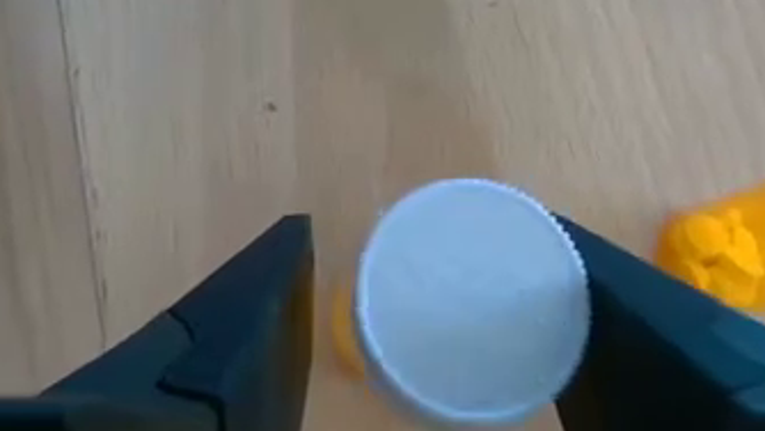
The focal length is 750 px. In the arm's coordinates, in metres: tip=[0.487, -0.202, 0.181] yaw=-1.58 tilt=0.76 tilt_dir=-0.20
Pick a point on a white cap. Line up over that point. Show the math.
White cap: at (470, 285)
Where the gripper would land: (432, 241)
Error right in the image ≈ -0.004 m
Error up in the image ≈ -0.011 m
Image right, in the arm's axes = (cos(yaw), sin(yaw)) = (cos(-1.58), sin(-1.58)) = (-0.009, -1.000)
Image up, in the arm's axes = (-sin(yaw), cos(yaw)) = (1.000, -0.009)
Move = error right × image right + error up × image up = -0.004 × (-0.009, -1.000) + (-0.011) × (1.000, -0.009) = (-0.011, 0.004) m
New position = tip + move = (0.487, -0.202) + (-0.011, 0.004) = (0.476, -0.198) m
Distance to move = √((-0.011)² + 0.004²) = 0.012 m
Lined up to begin with (within 0.02 m)? 0.012 < 0.02, so yes
